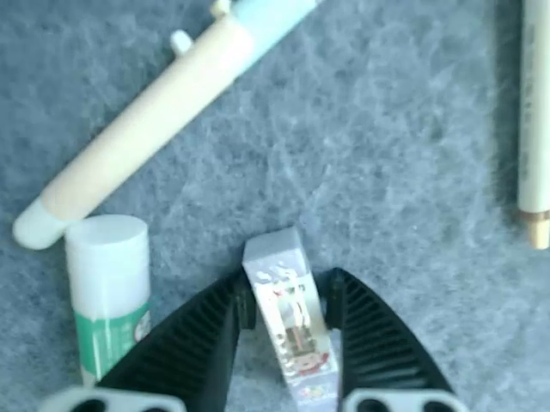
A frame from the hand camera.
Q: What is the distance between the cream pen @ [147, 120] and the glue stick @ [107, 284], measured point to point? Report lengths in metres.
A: roughly 0.043 m
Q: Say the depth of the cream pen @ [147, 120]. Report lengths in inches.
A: It's 3.6 in away.
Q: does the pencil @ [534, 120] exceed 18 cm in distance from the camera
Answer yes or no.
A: No
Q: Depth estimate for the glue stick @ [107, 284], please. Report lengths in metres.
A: Its depth is about 0.099 m.
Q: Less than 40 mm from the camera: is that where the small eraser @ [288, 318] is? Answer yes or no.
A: No
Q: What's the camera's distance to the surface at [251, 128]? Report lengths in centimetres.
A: That's 10.2 cm.
